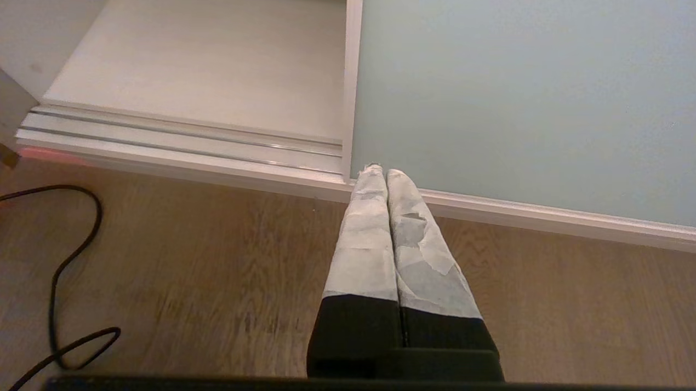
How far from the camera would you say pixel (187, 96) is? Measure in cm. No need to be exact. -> 78
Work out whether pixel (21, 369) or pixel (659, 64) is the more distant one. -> pixel (21, 369)
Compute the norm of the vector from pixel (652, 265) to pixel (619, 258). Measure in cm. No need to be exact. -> 7
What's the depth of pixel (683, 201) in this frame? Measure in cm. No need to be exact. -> 62
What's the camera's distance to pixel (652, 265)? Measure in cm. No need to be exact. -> 74
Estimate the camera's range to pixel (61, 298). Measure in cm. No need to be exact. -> 66
